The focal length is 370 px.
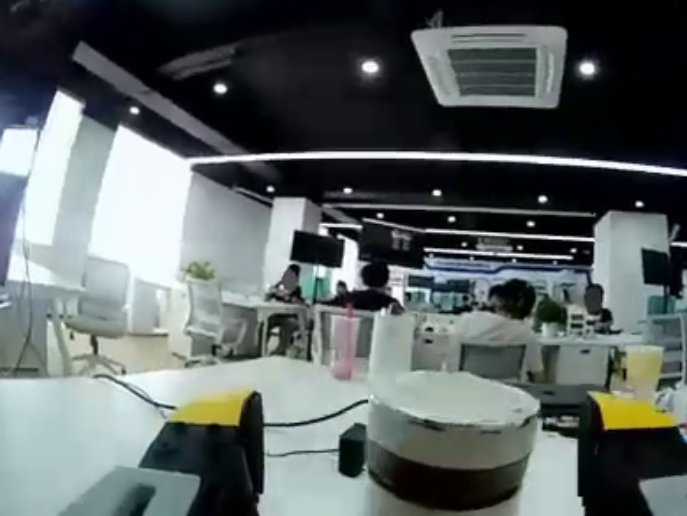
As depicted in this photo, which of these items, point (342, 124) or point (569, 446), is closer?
point (569, 446)

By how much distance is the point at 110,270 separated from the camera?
2599 mm

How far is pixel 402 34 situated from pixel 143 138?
3763 millimetres

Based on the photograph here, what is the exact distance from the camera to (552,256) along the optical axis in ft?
15.32

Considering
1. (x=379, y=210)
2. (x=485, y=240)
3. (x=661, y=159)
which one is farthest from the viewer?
(x=379, y=210)

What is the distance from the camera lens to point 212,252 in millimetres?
5328

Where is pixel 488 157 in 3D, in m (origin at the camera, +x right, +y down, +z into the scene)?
(1.565, -1.099, 3.732)

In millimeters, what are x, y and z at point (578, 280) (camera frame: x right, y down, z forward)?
(3263, 373, 4471)

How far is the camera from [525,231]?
4846 millimetres

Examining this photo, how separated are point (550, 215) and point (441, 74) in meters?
3.36

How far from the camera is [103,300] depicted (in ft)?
8.14

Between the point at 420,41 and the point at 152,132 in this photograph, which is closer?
the point at 420,41

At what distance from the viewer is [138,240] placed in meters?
4.38

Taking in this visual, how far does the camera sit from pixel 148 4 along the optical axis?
228.5 cm

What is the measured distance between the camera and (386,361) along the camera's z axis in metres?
0.81

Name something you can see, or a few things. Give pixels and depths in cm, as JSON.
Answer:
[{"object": "steel cup lid", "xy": [453, 437], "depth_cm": 9.8}]

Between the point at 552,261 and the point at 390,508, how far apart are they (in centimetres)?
540.6

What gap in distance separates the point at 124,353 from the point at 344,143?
3.42 metres
